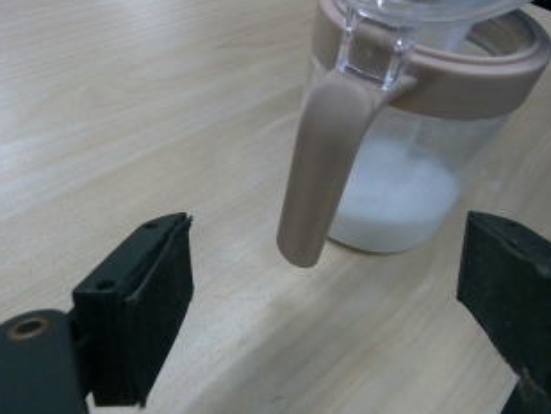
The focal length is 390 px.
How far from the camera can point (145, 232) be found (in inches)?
3.52

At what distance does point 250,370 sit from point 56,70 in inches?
8.69

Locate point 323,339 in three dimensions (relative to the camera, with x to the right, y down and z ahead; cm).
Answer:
(1.9, 5.1, 14.7)

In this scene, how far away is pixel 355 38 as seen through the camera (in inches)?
3.90

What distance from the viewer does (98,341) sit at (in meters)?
0.068

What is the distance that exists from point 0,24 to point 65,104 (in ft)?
0.362

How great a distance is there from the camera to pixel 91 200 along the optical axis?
0.599 feet

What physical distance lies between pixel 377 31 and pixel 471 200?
14.1 cm

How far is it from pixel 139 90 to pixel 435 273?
19.9 centimetres

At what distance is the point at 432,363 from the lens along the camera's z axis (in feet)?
0.473

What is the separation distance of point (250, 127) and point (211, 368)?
138 mm

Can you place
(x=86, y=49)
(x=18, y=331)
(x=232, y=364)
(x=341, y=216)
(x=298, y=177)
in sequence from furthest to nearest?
1. (x=86, y=49)
2. (x=341, y=216)
3. (x=232, y=364)
4. (x=298, y=177)
5. (x=18, y=331)

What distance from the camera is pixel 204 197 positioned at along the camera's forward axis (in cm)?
19.0

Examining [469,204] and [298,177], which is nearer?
[298,177]

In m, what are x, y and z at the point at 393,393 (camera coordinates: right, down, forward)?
(0.042, 0.067, 0.136)

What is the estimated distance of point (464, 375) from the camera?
14.2cm

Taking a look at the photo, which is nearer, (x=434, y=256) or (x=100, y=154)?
(x=434, y=256)

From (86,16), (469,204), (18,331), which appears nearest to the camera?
(18,331)

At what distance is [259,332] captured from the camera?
14.7 centimetres

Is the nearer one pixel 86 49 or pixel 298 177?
pixel 298 177

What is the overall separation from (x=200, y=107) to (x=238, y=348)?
149 mm

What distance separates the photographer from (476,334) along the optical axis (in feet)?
0.502

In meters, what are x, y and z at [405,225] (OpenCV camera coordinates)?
(0.055, 0.008, 0.161)
